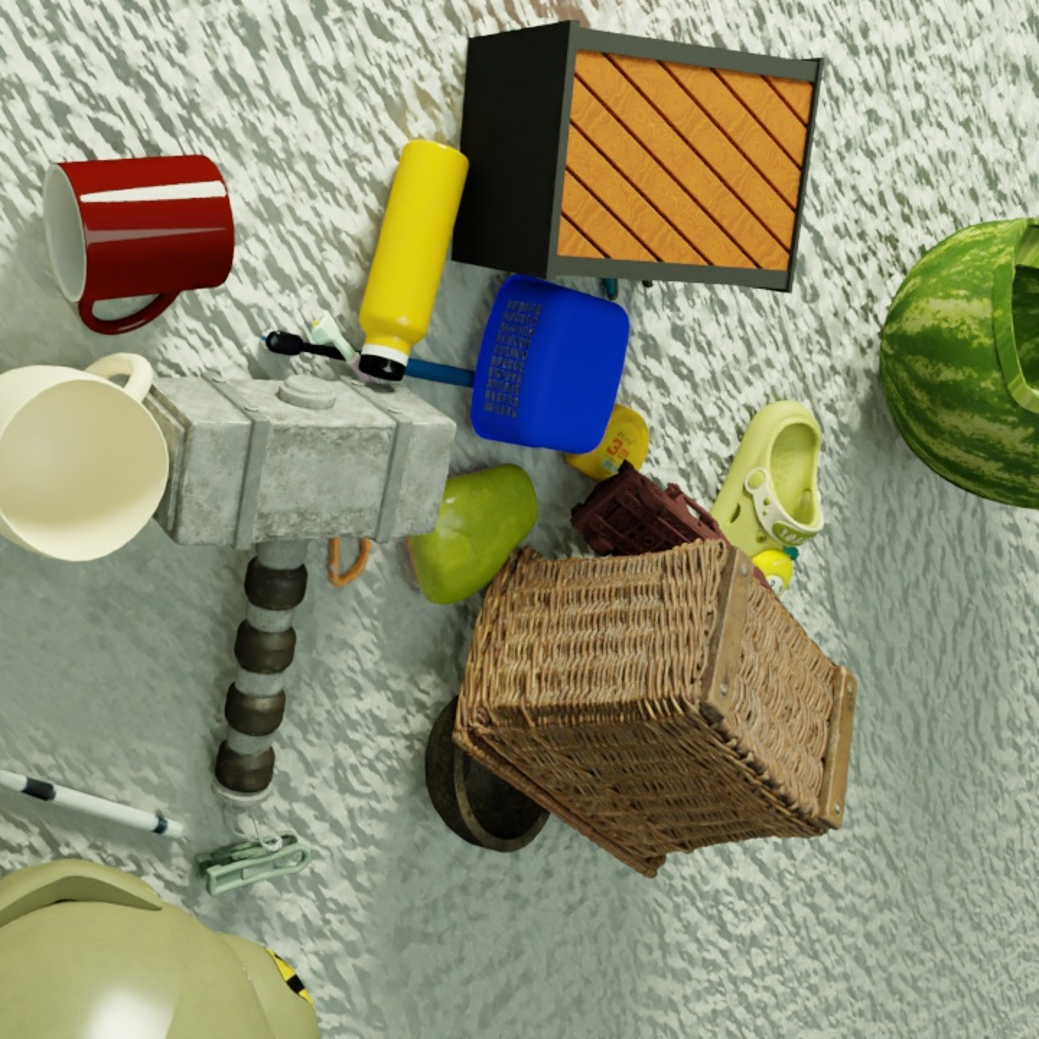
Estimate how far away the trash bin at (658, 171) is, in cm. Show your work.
Opposite edges: (461, 150), (811, 150)
Physical span ~ 22.0 cm
Apparent span = 811 - 461 = 350 px
Focal length ~ 1320 px
Distance = focal length * physical span / apparent span = 1320 * 22.0 / 350 = 83.0 cm
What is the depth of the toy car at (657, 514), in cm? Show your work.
Opposite edges: (576, 530), (710, 514)
Physical span ~ 10.0 cm
Apparent span = sqrt((710 - 576)**2 + (530 - 514)**2) = 135 px
Distance = focal length * physical span / apparent span = 1320 * 10.0 / 135 = 97.8 cm
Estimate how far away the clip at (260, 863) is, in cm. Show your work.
Opposite edges: (200, 874), (307, 846)
Physical span ~ 7.5 cm
Apparent span = sqrt((307 - 200)**2 + (874 - 846)**2) = 111 px
Distance = focal length * physical span / apparent span = 1320 * 7.5 / 111 = 89.2 cm
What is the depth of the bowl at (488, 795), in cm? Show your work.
Opposite edges: (434, 721), (533, 840)
Physical span ~ 11.1 cm
Apparent span = sqrt((533 - 434)**2 + (840 - 721)**2) = 155 px
Distance = focal length * physical span / apparent span = 1320 * 11.1 / 155 = 94.5 cm
